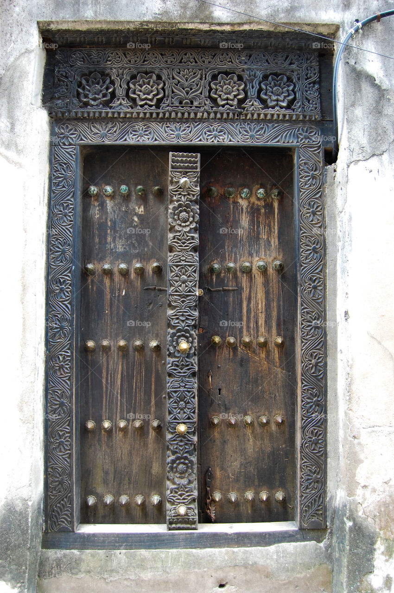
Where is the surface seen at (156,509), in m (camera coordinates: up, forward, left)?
(-1.27, 2.48, 0.24)

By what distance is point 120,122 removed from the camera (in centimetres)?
247

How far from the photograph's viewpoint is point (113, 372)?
2545 mm

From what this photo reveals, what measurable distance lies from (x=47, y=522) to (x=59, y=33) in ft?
9.21

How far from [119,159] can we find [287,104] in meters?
1.08

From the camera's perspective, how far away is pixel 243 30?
95.0 inches

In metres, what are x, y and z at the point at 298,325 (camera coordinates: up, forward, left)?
(-0.17, 2.43, -0.59)

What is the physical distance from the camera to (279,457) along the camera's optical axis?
2.53 m

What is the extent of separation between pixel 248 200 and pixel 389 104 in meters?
0.94

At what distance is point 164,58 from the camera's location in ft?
8.22

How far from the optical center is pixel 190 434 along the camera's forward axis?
7.72 feet

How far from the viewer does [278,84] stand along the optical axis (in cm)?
250

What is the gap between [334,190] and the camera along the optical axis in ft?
8.11

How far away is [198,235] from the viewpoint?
249 cm

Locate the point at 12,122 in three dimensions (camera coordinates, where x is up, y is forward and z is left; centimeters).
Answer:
(97, 233, 103)

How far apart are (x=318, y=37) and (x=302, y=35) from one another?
0.31 ft

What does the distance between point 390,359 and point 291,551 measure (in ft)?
3.87

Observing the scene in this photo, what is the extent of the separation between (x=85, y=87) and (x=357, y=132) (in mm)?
1607
